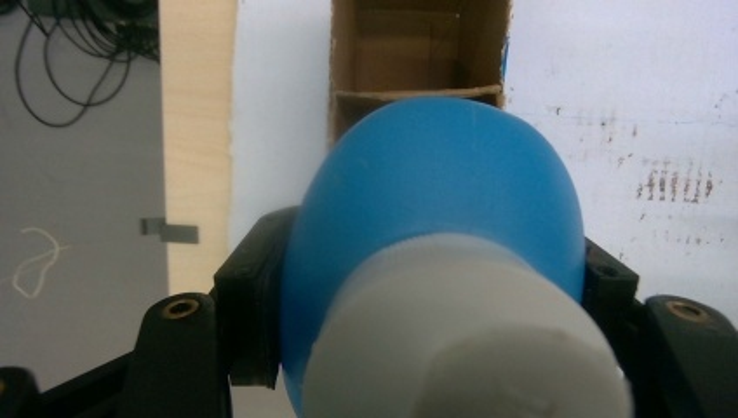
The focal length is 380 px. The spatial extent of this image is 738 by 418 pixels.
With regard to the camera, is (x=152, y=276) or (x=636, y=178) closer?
(x=636, y=178)

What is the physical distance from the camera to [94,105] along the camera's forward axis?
1053 mm

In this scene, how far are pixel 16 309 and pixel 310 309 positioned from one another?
1566 millimetres

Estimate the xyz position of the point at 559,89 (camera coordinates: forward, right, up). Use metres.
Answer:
(0.365, 0.185, 0.116)

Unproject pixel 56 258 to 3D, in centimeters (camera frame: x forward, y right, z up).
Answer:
(114.3, -95.5, -15.0)

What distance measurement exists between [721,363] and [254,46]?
41.4 centimetres

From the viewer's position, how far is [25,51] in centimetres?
103.7

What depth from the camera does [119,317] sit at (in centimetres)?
115.1

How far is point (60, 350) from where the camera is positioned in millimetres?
1184

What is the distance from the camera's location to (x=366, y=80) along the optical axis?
0.368 metres

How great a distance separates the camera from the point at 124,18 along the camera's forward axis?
983 mm

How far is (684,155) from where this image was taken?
0.369m

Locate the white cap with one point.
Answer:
[462,331]

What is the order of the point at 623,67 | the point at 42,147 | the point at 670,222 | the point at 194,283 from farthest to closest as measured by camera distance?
the point at 42,147, the point at 194,283, the point at 670,222, the point at 623,67

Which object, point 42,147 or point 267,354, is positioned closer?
point 267,354

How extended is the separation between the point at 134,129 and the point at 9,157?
0.408m

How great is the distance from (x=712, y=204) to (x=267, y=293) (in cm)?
46.8

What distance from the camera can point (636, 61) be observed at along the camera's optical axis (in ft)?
1.171
